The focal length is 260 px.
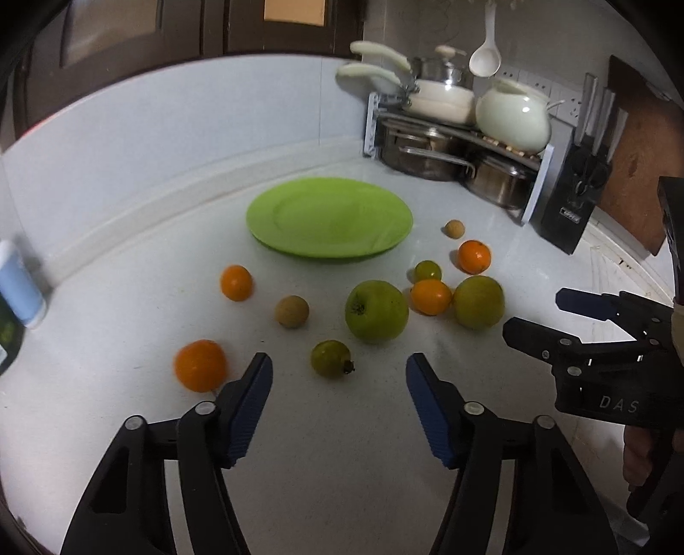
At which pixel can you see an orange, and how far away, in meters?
(200, 365), 0.155 meters

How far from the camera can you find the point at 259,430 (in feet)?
0.520

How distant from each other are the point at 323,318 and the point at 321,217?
6.76 inches

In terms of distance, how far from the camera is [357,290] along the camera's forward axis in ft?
0.671

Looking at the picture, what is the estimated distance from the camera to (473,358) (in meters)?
0.206

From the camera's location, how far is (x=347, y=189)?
40.6cm

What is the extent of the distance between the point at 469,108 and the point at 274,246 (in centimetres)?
48.9

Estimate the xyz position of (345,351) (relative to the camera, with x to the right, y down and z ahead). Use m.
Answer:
(0.004, 0.044, 0.185)

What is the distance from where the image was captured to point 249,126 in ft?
1.246

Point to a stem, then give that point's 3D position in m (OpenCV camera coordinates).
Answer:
(348, 367), at (0.007, 0.055, 0.180)

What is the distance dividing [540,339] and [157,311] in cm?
31.9

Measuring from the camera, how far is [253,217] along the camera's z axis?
321 mm

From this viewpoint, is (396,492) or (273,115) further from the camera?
(273,115)

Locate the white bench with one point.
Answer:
(342, 448)

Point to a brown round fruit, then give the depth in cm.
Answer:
(292, 312), 21.3 cm

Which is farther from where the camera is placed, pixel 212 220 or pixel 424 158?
pixel 424 158

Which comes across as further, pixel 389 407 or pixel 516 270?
pixel 516 270

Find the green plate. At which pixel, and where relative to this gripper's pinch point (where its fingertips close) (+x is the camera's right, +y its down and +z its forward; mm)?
(329,216), offset (-12, -137, 224)

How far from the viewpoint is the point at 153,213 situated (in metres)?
0.334

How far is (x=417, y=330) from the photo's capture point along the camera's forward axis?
8.99 inches

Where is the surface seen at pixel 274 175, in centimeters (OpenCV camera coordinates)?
(-12.5, -22.2, 46.5)

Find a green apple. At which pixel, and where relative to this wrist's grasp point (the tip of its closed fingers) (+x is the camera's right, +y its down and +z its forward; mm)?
(376, 312), offset (28, -18, 60)

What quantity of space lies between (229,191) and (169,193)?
0.368 feet
